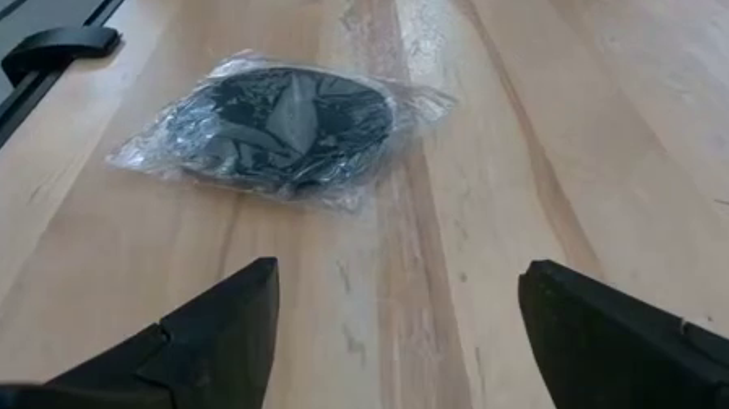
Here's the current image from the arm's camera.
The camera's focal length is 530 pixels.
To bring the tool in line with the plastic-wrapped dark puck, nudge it left.
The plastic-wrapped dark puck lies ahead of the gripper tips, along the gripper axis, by 0.11 m.
